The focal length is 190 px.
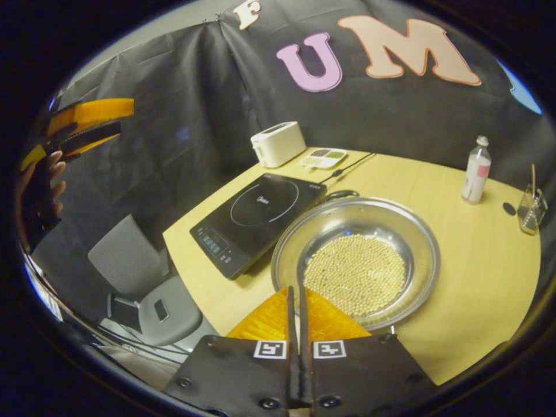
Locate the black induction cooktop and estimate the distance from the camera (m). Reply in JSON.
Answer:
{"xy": [253, 217], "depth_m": 0.453}

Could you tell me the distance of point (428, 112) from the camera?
0.343 metres

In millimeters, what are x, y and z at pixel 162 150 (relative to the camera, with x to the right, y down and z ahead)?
(-665, -371, 862)

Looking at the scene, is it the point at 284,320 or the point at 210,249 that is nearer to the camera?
the point at 284,320

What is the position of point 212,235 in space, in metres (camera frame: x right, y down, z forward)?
(-0.169, 0.076, 0.447)

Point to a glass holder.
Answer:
(531, 209)

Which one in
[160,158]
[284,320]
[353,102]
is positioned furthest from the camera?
[160,158]

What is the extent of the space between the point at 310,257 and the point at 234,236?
0.182m

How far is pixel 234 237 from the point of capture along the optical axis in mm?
413

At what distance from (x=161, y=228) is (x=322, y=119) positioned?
1091mm

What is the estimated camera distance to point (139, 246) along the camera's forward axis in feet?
2.581

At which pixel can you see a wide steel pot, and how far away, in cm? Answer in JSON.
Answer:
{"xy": [421, 244], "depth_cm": 24.8}

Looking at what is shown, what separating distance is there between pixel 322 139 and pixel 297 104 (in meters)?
0.216

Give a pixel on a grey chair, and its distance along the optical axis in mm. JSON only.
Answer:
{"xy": [154, 289], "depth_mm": 808}

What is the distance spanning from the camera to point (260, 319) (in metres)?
0.091

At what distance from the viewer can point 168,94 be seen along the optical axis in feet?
2.357

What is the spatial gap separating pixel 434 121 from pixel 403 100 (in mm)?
123

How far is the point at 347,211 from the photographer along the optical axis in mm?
360

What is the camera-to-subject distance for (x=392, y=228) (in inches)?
12.49

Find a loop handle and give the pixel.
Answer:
(341,194)

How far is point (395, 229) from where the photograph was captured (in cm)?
31.1

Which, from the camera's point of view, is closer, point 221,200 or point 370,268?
point 370,268

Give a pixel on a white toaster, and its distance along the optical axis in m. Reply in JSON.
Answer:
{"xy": [278, 143], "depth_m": 0.707}
